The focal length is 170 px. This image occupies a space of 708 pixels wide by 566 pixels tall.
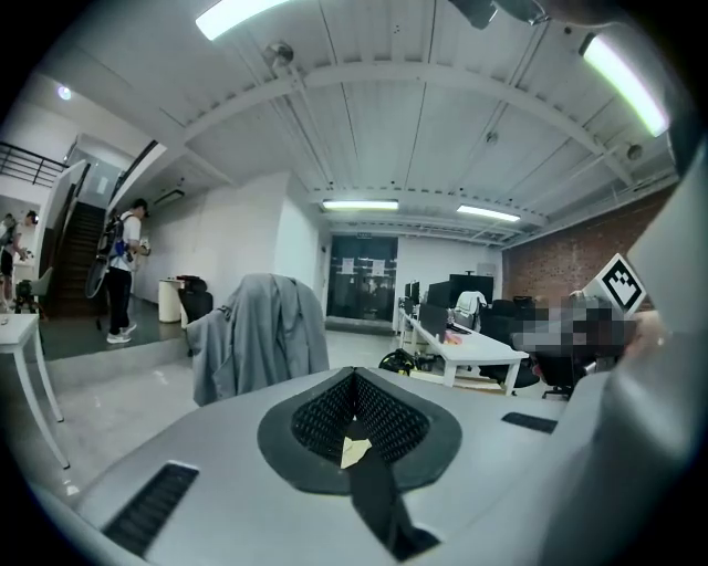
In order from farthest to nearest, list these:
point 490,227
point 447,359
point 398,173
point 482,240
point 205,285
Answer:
1. point 482,240
2. point 490,227
3. point 398,173
4. point 205,285
5. point 447,359

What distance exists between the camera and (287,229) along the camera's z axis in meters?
2.420

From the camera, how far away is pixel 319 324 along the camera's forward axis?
700 mm

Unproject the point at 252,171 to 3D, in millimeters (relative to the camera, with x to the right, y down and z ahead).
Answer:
(-1664, -1896, 2245)

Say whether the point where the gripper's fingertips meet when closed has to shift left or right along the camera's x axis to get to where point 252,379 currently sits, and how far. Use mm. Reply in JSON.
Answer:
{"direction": "left", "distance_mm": 303}

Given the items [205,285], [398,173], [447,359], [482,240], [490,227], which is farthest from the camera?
[482,240]

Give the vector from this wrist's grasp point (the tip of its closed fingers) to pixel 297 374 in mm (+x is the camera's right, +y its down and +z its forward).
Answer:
(-219, 289, 469)

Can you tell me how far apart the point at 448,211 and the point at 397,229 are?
1343 millimetres

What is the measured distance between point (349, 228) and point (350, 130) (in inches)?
110.64

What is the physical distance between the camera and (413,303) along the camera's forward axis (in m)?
2.369

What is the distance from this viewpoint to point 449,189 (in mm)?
2415

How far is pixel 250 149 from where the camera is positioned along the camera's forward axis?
5.731 feet

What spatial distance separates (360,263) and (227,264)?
10.770 feet

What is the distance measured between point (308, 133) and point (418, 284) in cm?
252.3

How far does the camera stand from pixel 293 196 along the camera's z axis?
246.3cm

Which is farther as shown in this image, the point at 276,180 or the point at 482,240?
the point at 482,240

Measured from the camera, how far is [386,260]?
4587mm

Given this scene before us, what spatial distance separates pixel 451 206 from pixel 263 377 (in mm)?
3416

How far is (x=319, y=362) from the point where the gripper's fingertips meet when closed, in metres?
0.618

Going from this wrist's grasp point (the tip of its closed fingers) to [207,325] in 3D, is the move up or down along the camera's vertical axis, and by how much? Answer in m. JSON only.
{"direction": "down", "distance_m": 0.063}

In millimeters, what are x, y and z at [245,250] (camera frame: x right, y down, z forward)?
(-1629, -525, 2268)

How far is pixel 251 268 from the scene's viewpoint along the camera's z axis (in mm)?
2230

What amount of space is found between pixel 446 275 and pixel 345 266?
2828mm

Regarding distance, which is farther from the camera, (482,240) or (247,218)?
(482,240)

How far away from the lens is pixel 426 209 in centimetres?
320.9

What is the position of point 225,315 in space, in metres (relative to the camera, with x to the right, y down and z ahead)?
(-0.398, 0.097, 0.447)
